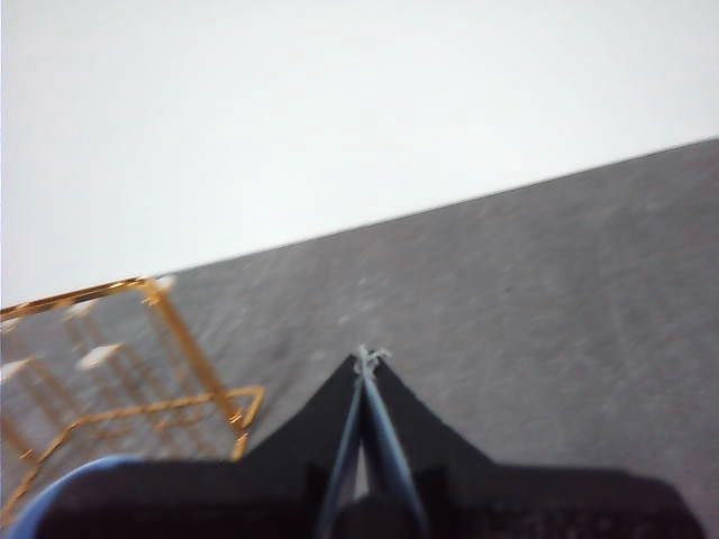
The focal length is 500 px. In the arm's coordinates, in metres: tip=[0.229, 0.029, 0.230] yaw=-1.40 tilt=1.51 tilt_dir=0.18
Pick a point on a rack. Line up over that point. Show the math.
Rack: pixel (181, 326)
Going straight down, the gripper lands: below the image
Gap right in the image ≈ -0.177 m
Gap up in the image ≈ 0.250 m
Image right, in the arm's axes = (cos(yaw), sin(yaw)) = (cos(-1.40), sin(-1.40)) = (0.170, -0.985)
Image up, in the arm's axes = (-sin(yaw), cos(yaw)) = (0.985, 0.170)
Move = gap right * image right + gap up * image up = -0.177 * (0.170, -0.985) + 0.250 * (0.985, 0.170) = (0.216, 0.217) m
Target = tip + move = (0.229, 0.029) + (0.216, 0.217) = (0.445, 0.246) m
Distance to move = sqrt(0.216^2 + 0.217^2) = 0.306 m
Lined up to begin with (within 0.02 m)? 0.306 >= 0.02, so no
